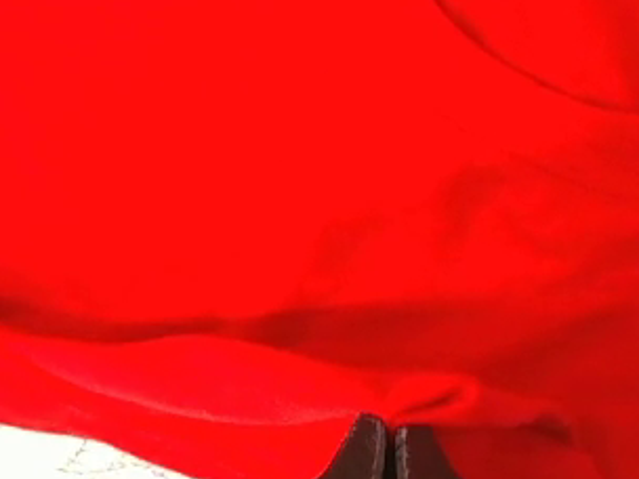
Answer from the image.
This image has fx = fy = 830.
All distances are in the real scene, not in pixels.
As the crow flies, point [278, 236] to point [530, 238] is 0.082 m.
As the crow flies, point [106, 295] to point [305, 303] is 0.087 m.
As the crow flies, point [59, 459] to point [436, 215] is 0.203 m.
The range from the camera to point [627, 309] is 0.202 m.
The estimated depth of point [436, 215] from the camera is 0.231 m.
